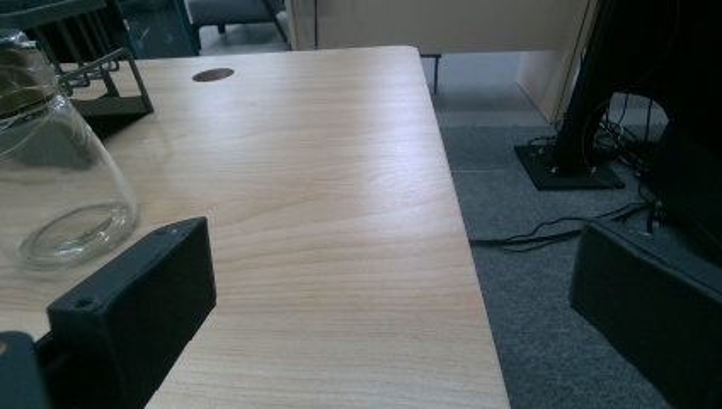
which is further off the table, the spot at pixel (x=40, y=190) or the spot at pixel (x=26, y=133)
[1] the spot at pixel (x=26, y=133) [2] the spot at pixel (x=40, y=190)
1
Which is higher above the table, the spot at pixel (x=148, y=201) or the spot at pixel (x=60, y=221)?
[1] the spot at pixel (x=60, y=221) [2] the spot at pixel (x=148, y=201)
1
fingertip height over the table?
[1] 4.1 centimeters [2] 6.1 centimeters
2
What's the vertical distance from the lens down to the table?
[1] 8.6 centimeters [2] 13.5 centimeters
2
